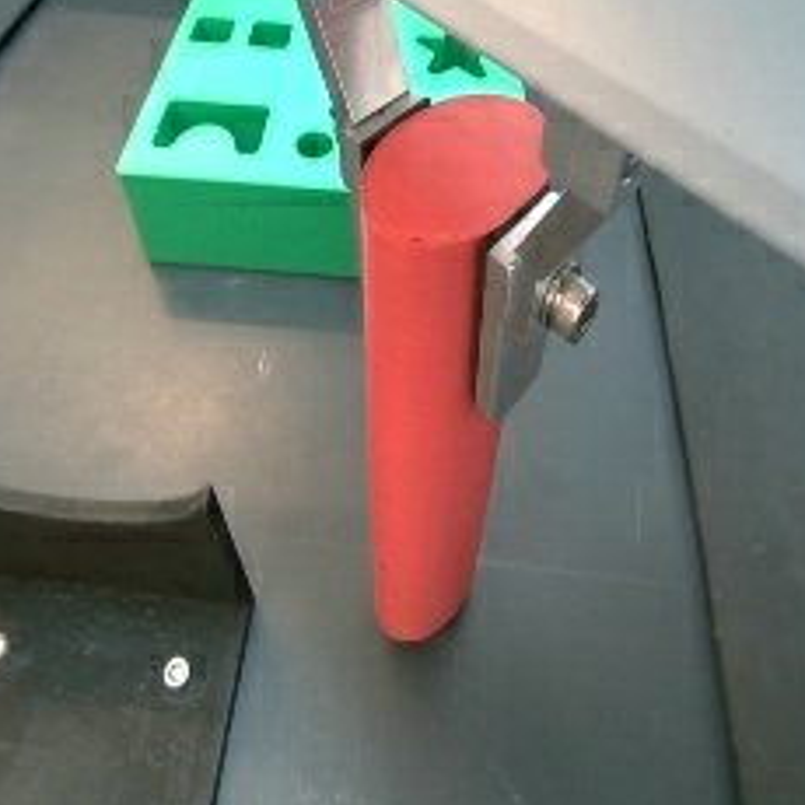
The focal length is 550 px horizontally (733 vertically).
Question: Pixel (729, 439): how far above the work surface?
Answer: Its height is 2.4 centimetres.

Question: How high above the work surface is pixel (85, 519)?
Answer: Its height is 5.8 centimetres.

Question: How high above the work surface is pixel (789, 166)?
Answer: Its height is 20.4 centimetres.

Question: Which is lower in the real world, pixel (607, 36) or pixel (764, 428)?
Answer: Pixel (764, 428) is lower.

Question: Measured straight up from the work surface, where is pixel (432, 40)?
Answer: It's 4.8 centimetres up.

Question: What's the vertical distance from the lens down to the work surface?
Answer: The camera is at 23.9 centimetres.

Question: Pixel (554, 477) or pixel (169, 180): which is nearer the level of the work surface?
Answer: Pixel (554, 477) is lower.

